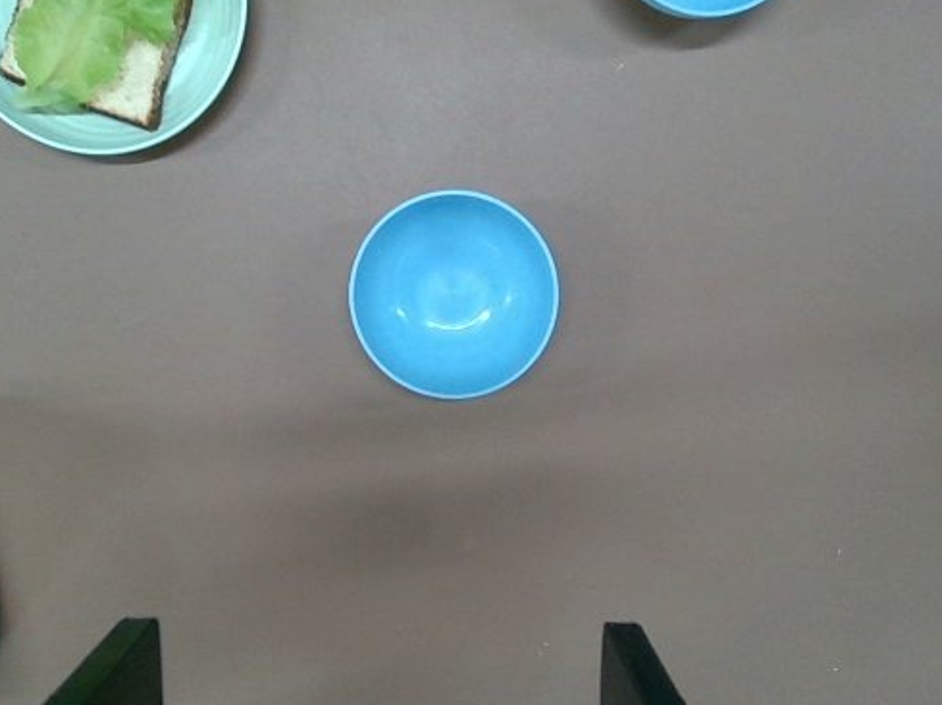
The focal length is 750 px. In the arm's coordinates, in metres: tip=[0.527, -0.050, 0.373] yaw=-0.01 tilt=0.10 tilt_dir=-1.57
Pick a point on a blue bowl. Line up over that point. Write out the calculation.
Blue bowl: pixel (453, 286)
Spot straight below the gripper: (416, 349)
Error right in the image ≈ 0.028 m
Error up in the image ≈ 0.043 m
Image right, in the arm's axes = (cos(yaw), sin(yaw)) = (cos(-0.01), sin(-0.01)) = (1.000, -0.010)
Image up, in the arm's axes = (-sin(yaw), cos(yaw)) = (0.010, 1.000)
Move = error right × image right + error up × image up = 0.028 × (1.000, -0.010) + 0.043 × (0.010, 1.000) = (0.028, 0.043) m
Target = tip + move = (0.527, -0.050) + (0.028, 0.043) = (0.555, -0.007) m
Length of the move = √(0.028² + 0.043²) = 0.051 m
Lined up before the move (within 0.02 m)? 0.051 ≥ 0.02, so no
